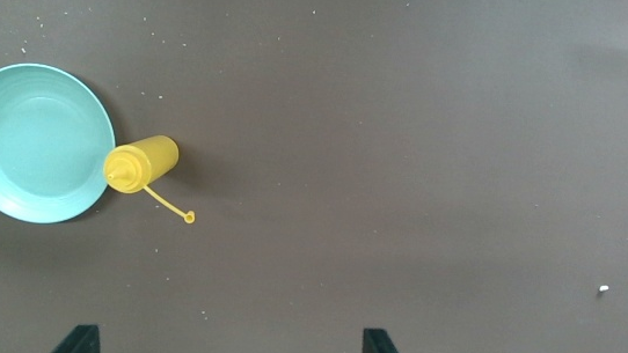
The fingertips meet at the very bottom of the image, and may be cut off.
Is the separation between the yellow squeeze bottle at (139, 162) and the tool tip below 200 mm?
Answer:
Nope
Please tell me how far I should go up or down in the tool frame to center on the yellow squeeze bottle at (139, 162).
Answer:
Up: 41 mm
